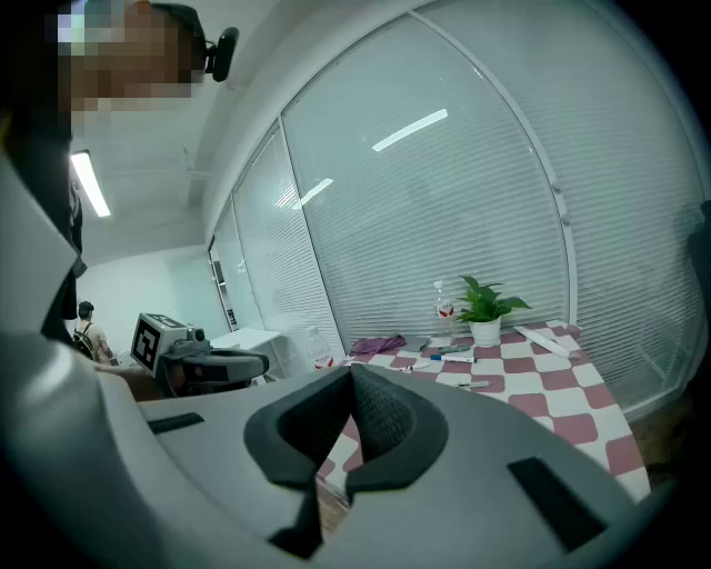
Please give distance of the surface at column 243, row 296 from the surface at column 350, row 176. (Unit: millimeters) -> 1817 millimeters
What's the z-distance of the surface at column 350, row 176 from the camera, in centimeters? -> 73.7 centimeters
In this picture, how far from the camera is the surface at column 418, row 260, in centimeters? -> 66.2 centimeters
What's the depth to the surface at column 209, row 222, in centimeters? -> 209.8 centimeters
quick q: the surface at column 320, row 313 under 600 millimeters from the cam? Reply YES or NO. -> NO
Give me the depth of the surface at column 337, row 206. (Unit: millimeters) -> 818 millimeters
